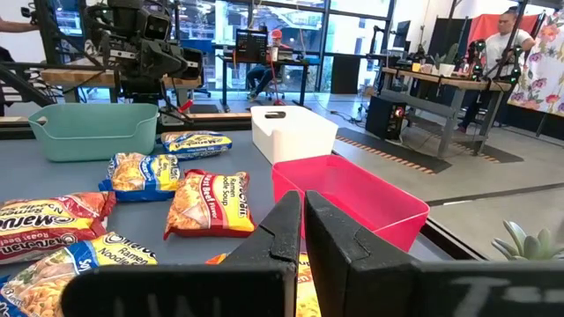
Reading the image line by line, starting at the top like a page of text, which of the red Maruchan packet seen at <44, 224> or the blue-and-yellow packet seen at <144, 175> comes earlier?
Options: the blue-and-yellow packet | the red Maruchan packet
the blue-and-yellow packet
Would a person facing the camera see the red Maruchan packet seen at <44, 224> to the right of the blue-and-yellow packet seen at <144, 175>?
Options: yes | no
yes
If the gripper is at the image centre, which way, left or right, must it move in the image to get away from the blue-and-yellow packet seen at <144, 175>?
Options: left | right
right
